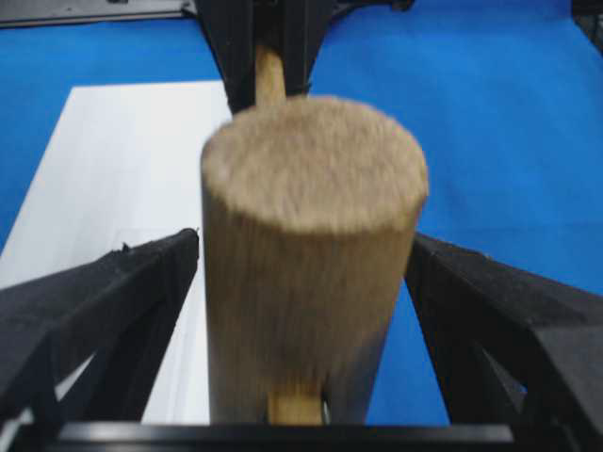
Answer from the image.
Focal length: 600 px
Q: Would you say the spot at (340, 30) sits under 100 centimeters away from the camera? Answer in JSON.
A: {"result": true}
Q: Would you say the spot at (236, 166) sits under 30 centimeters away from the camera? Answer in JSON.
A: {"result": true}
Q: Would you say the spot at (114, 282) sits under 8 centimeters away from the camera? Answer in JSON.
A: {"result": false}
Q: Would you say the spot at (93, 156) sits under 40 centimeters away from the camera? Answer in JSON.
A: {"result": false}
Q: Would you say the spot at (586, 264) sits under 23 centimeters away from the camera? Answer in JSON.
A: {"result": false}
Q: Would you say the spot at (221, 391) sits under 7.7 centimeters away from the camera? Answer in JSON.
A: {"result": false}
